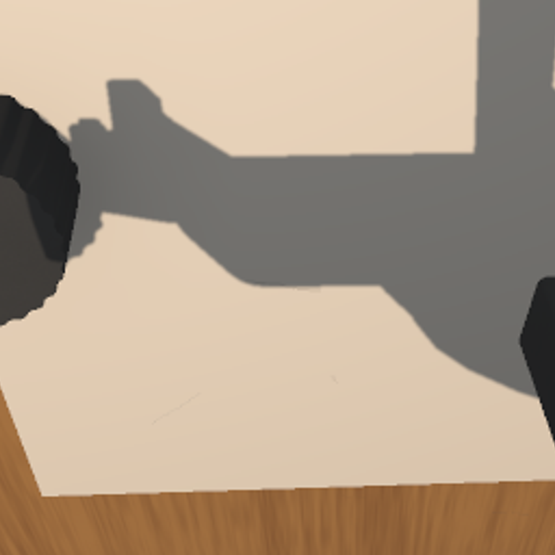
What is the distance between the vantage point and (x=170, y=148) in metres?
0.186

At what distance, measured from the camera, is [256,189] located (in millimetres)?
197

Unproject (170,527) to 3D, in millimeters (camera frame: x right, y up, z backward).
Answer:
(-41, -93, -314)

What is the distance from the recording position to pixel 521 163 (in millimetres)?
195

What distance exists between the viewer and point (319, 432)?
10.67 inches

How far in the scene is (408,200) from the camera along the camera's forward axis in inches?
7.94

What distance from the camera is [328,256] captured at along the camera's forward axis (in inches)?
8.43

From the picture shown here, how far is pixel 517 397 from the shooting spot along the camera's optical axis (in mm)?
262

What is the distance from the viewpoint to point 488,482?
0.982 ft

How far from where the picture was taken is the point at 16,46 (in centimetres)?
16.5
